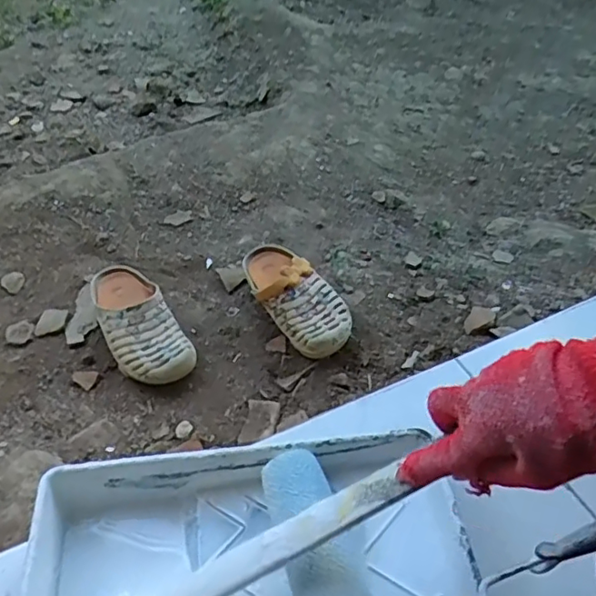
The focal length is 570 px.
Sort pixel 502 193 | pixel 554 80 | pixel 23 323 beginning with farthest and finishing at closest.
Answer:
pixel 554 80, pixel 502 193, pixel 23 323

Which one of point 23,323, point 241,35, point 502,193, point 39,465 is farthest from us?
point 241,35

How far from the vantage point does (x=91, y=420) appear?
75.1 centimetres

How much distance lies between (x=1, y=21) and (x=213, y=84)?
35.47 inches

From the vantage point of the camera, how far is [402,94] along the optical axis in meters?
1.332

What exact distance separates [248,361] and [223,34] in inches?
48.47

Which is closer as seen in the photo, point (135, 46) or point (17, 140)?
point (17, 140)

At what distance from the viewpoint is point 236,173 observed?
111.1cm

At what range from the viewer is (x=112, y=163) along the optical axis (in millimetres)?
1125

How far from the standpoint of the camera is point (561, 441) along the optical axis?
12.81 inches

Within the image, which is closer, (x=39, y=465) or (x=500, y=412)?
(x=500, y=412)

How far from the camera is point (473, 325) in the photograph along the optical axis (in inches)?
33.01

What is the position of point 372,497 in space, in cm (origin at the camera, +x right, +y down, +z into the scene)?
(5.2, 13.9, 39.9)

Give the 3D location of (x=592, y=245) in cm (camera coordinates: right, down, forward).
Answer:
(49.0, -8.7, 95.1)

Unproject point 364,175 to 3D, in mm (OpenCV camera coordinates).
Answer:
(132, -241, 1129)

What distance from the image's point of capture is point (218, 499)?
0.524 metres

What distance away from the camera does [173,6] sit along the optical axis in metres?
1.991

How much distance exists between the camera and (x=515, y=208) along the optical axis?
1.081m

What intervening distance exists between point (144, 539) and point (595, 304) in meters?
0.607

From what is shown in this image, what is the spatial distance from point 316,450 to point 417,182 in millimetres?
757

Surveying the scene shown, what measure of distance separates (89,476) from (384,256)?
62.8 cm

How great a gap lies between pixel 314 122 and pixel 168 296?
55.7 cm

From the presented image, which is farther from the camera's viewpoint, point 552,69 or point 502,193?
point 552,69
